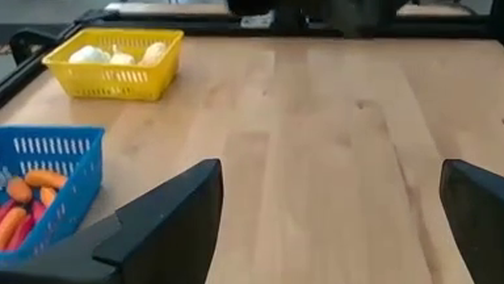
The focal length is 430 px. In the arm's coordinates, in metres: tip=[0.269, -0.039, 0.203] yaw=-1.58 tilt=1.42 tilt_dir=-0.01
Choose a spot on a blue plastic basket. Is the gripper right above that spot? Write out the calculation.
Blue plastic basket: pixel (16, 149)
Going straight down, the gripper lands: below the image
Error right in the image: about -0.280 m
Error up in the image: about 0.252 m
Image right, in the arm's axes = (cos(yaw), sin(yaw)) = (cos(-1.58), sin(-1.58)) = (-0.009, -1.000)
Image up, in the arm's axes = (-sin(yaw), cos(yaw)) = (1.000, -0.009)
Move = error right * image right + error up * image up = -0.280 * (-0.009, -1.000) + 0.252 * (1.000, -0.009) = (0.255, 0.278) m
Goal = tip + move = (0.269, -0.039) + (0.255, 0.278) = (0.524, 0.239) m
Distance to move = sqrt(0.255^2 + 0.278^2) = 0.377 m
Lined up (within 0.02 m)? 0.377 >= 0.02, so no
